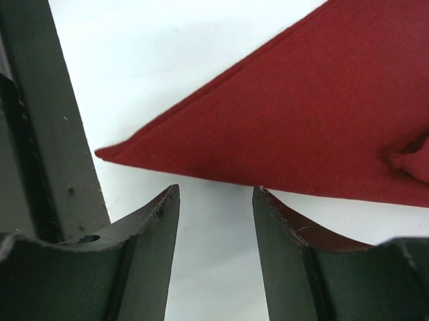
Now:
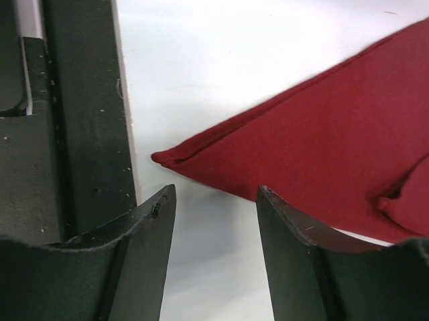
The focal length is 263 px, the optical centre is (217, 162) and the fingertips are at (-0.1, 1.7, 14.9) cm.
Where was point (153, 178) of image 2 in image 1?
[107, 172]
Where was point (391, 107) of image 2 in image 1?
[409, 38]
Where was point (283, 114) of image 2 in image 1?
[246, 81]
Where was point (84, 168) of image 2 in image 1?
[56, 172]
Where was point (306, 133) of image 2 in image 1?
[281, 96]
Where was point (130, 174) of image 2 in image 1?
[93, 172]
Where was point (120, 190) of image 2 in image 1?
[91, 187]
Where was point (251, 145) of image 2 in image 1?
[201, 123]
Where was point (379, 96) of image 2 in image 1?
[389, 29]
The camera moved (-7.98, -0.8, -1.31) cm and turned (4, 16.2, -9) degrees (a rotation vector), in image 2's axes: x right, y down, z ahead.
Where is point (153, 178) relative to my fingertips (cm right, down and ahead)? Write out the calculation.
Same point in image 1: (107, 172)
Lens distortion: small
Corrected for the turn = (107, 172) rotated by (-4, -16.2, 9) degrees = (3, 167)
Disparity in x = 3 − 153 = -150 px
Pixels from centre = 3 − 217 = -214 px
Depth = (focal length × move right − pixels from centre × move ahead) ÷ disparity = (263 × (-7.98) − (-214) × (-1.31)) ÷ (-150) = (-2098.74 − 280.34) ÷ (-150) = -2379.08 ÷ (-150) = 15.9 cm
Right of the camera = (x − centre x) × depth ÷ focal length = (153 − 217) × 15.9 ÷ 263 = -3.9 cm
Down from the camera = (y − centre y) × depth ÷ focal length = (178 − 162) × 15.9 ÷ 263 = 1.0 cm
From the fingertips = (right, down, depth) − fingertips = (-3.9, 1.0, 15.9) − (-0.1, 1.7, 14.9) = (-3.8, -0.7, 1.0) cm
Is that point where the fingertips would close? maybe
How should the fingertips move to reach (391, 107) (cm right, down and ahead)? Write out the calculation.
Same point in image 1: (409, 38)
Lens distortion: small
Corrected for the turn = (409, 38) rotated by (-4, -16.2, 9) degrees = (322, 97)
Disparity in x = 322 − 391 = -69 px
Pixels from centre = 322 − 217 = 105 px
Depth = (focal length × move right − pixels from centre × move ahead) ÷ disparity = (263 × (-7.98) − 105 × (-1.31)) ÷ (-69) = (-2098.74 − (-137.55)) ÷ (-69) = -1961.19 ÷ (-69) = 28.4 cm
Right of the camera ≈ 19.0 cm
Down from the camera ≈ -6.1 cm
From the fingertips = (right, down, depth) − fingertips = (19.0, -6.1, 28.4) − (-0.1, 1.7, 14.9) = (19.1, -7.8, 13.5) cm
Is that point where the fingertips would close? no
